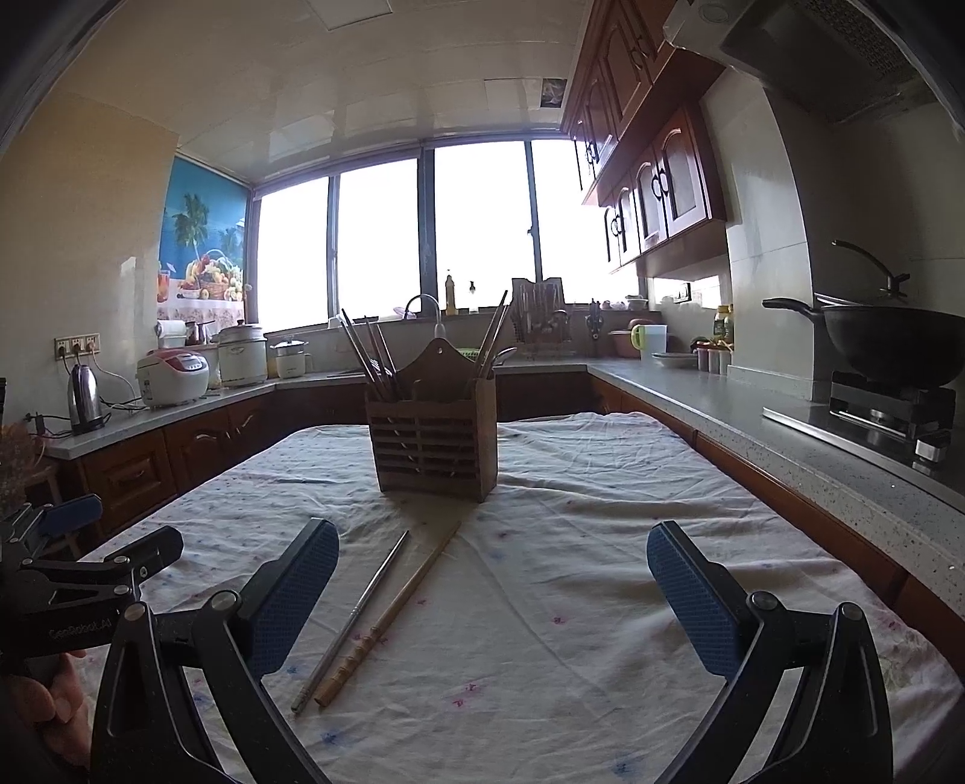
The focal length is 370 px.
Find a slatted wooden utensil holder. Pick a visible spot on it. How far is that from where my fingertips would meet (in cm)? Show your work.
Where the fingertips would meet: at (492, 515), depth ≈ 12.9 cm
Slatted wooden utensil holder: at (433, 442), depth ≈ 39.4 cm
Ahead = object depth - fingertip depth = 39.4 - 12.9 = 26.5 cm
Right of the fingertips ≈ -6.1 cm
Down from the fingertips ≈ -0.5 cm
Total distance = √(ahead² + right² + down²) = √(26.5² + (-6.1)² + (-0.5)²) = 27.2 cm
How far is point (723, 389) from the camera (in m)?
0.69
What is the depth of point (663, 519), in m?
0.31
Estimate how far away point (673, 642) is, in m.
0.17
